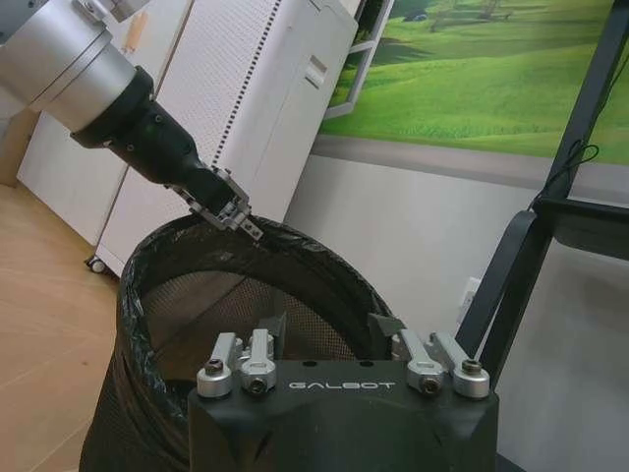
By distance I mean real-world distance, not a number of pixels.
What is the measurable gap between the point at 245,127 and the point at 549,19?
33.87 inches

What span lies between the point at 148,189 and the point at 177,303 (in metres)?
0.945

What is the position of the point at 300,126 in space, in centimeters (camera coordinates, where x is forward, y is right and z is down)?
(112.9, -2.7, -33.0)

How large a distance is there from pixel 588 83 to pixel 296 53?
0.694 metres

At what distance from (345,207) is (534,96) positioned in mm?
619

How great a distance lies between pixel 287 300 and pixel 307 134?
33.27 inches

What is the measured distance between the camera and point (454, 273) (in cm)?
101.4

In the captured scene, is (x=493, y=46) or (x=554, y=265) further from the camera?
(x=493, y=46)

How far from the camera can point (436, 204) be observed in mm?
1096

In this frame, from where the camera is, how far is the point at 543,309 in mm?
868

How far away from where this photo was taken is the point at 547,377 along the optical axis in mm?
830

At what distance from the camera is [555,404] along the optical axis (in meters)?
0.809

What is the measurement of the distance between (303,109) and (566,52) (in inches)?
27.36

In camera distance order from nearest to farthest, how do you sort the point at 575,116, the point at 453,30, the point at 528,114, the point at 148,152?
the point at 148,152 < the point at 575,116 < the point at 528,114 < the point at 453,30

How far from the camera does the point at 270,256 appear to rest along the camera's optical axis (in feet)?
1.243

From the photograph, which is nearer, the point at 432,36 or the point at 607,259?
the point at 607,259

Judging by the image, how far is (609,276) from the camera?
0.802 metres

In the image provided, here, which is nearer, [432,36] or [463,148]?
[463,148]

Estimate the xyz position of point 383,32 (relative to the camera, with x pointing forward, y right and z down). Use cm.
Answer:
(139.3, 27.1, -75.1)

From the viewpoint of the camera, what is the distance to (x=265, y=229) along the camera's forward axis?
362mm

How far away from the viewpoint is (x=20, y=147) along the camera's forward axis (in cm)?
221.9

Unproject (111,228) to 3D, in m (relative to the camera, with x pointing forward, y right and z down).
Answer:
(1.308, -0.676, -0.035)

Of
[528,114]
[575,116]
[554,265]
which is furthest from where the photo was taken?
[528,114]
